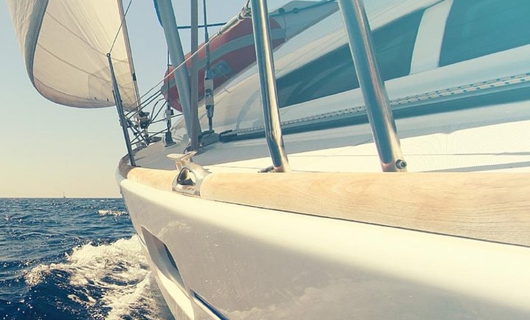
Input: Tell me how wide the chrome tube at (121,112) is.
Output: 26 millimeters
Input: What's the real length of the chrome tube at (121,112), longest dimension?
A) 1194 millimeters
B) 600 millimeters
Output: B
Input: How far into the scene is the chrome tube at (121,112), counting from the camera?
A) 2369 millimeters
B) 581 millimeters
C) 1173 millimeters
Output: A
